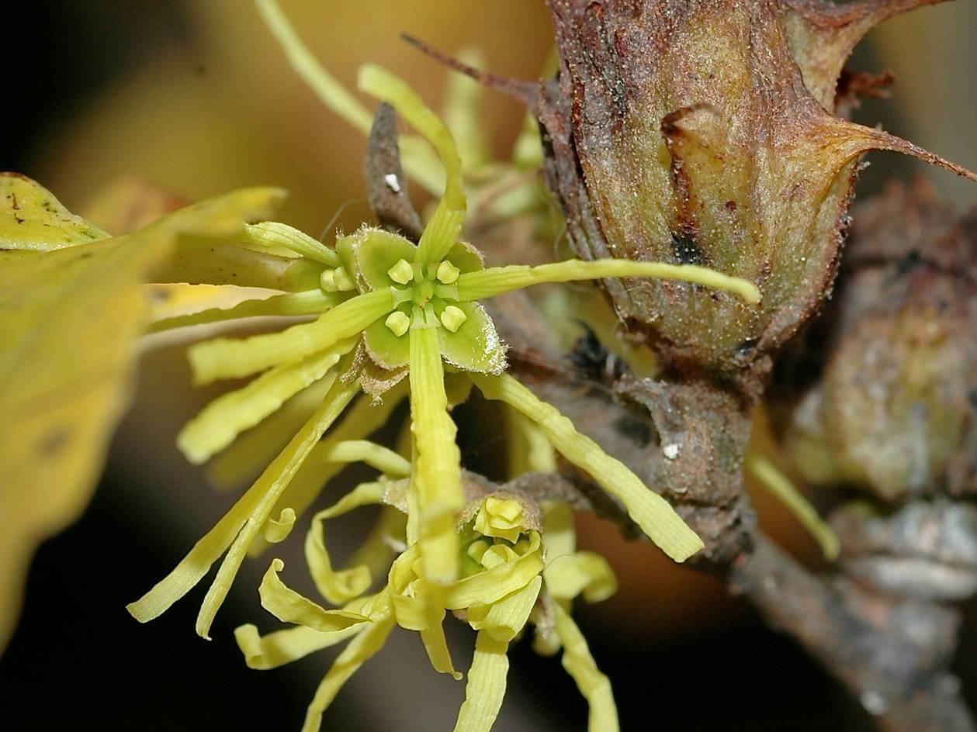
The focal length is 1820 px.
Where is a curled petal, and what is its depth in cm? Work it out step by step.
Pixel: (241, 521)
Edge pixels: (149, 620), (355, 382)
Span in pixels = √((355 − 149)² + (620 − 382)²) = 315 px
True span ≈ 1.0 cm
Distance = focal length × true span ÷ span in pixels = 1820 × 1.0 ÷ 315 = 5.8 cm
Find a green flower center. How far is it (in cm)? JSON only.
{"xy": [425, 297], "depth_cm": 6.1}
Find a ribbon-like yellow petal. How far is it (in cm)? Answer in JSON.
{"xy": [595, 272], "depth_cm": 5.6}
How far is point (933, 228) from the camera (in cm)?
7.7
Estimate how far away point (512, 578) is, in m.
0.059
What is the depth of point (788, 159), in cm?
5.9
